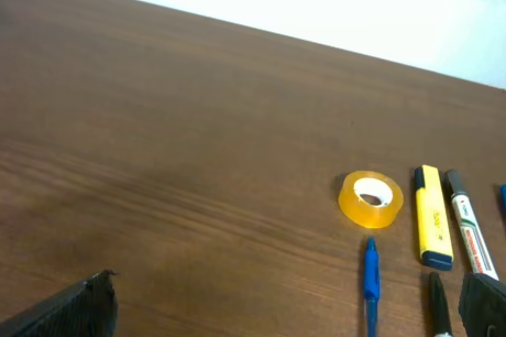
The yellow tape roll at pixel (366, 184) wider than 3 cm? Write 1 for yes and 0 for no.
1

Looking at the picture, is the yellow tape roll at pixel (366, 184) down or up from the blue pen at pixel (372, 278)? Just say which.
Up

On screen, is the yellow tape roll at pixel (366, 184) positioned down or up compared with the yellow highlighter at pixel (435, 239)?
Up

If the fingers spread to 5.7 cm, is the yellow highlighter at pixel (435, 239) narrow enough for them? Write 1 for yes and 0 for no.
1

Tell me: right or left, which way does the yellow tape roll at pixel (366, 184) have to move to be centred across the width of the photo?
Left

